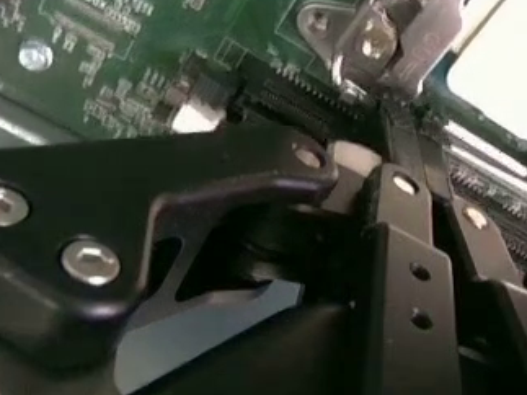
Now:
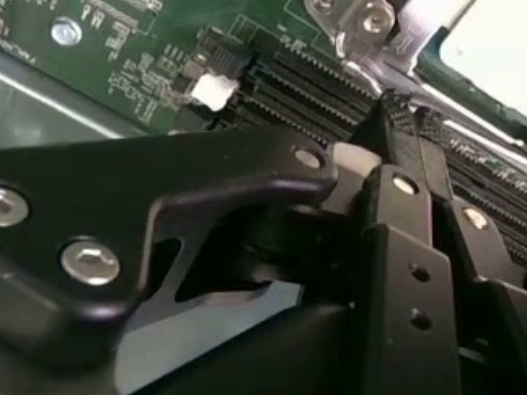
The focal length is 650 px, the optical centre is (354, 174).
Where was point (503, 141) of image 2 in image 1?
[515, 173]
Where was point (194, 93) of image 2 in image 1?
[177, 123]
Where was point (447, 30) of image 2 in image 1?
[456, 54]
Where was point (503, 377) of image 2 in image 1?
on the gripper
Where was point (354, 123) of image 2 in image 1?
hidden
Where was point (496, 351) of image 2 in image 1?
on the gripper
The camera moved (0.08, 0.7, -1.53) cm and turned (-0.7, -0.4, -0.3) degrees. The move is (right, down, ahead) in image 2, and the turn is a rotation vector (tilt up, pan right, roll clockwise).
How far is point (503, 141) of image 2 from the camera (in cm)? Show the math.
Same point in image 1: (515, 173)
Lens distortion: small
Without the rotation = (515, 173) rotated by (0.7, 0.4, 0.3) degrees = (520, 166)
Shift in y = 166 - 141 = 25 px
Pixels from centre = 166 - 174 = -8 px
Depth = (focal length * move down - pixels from centre * move ahead) / shift = (650 * 0.7 - (-8) * (-1.53)) / 25 = (455 - 12.24) / 25 = 442.76 / 25 = 17.7 cm
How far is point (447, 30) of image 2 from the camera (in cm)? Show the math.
Same point in image 1: (456, 54)
Lens distortion: small
Without the rotation = (456, 54) rotated by (0.7, 0.4, 0.3) degrees = (462, 46)
Shift in y = 46 - 30 = 16 px
Pixels from centre = 46 - 174 = -128 px
Depth = (focal length * move down - pixels from centre * move ahead) / shift = (650 * 0.7 - (-128) * (-1.53)) / 16 = (455 - 195.84) / 16 = 259.16 / 16 = 16.2 cm
